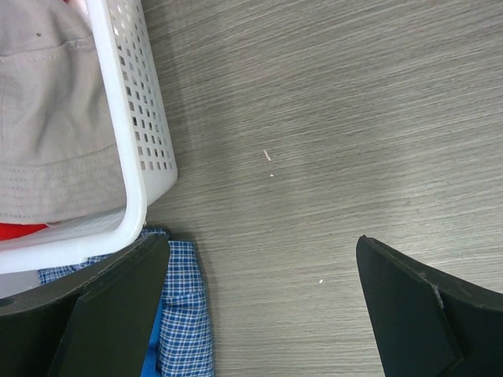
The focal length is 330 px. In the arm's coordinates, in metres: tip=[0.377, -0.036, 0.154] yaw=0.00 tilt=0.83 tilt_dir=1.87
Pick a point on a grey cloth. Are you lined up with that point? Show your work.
Grey cloth: pixel (60, 171)
Where the gripper would land if it went straight down: (312, 210)
Gap right in the image ≈ -0.183 m
Gap up in the image ≈ 0.031 m
Image right, in the arm's axes = (cos(yaw), sin(yaw)) = (cos(0.00), sin(0.00)) = (1.000, 0.000)
Image up, in the arm's axes = (-sin(yaw), cos(yaw)) = (0.000, 1.000)
Move = gap right * image right + gap up * image up = -0.183 * (1.000, 0.000) + 0.031 * (0.000, 1.000) = (-0.183, 0.031) m
New position = tip + move = (0.377, -0.036) + (-0.183, 0.031) = (0.194, -0.005) m
Distance to move = sqrt((-0.183)^2 + 0.031^2) = 0.186 m
Lined up (within 0.02 m)? 0.186 >= 0.02, so no
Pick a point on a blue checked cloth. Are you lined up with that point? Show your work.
Blue checked cloth: pixel (186, 343)
Where the gripper would land if it went straight down: (312, 210)
Gap right in the image ≈ -0.104 m
Gap up in the image ≈ -0.119 m
Image right, in the arm's axes = (cos(yaw), sin(yaw)) = (cos(0.00), sin(0.00)) = (1.000, 0.000)
Image up, in the arm's axes = (-sin(yaw), cos(yaw)) = (0.000, 1.000)
Move = gap right * image right + gap up * image up = -0.104 * (1.000, 0.000) + (-0.119) * (0.000, 1.000) = (-0.104, -0.119) m
New position = tip + move = (0.377, -0.036) + (-0.104, -0.119) = (0.273, -0.155) m
Distance to move = sqrt((-0.104)^2 + (-0.119)^2) = 0.158 m
Lined up (within 0.02 m)? 0.158 >= 0.02, so no
